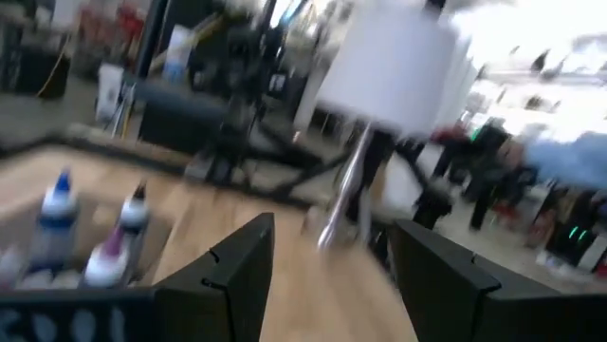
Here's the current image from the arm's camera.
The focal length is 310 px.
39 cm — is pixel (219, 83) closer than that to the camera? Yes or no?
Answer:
No
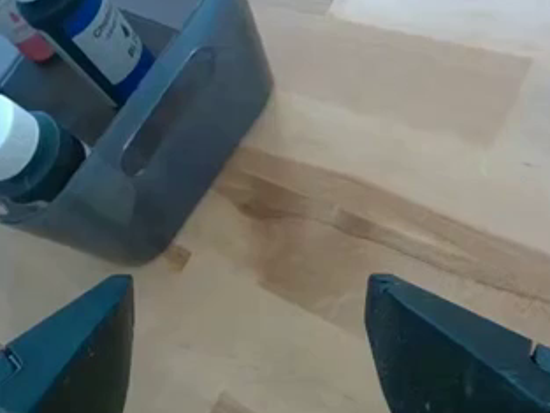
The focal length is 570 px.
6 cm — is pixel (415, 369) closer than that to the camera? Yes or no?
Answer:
No
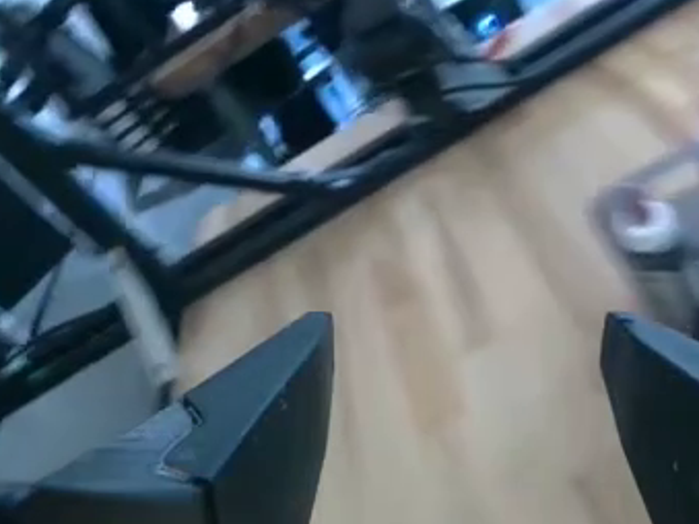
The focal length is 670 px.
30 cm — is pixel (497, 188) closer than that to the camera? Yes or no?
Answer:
No
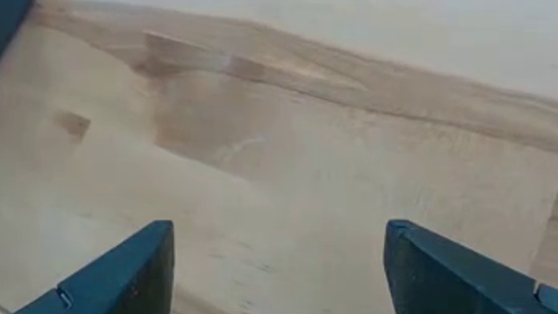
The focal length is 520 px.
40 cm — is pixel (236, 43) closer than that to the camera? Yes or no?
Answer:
Yes
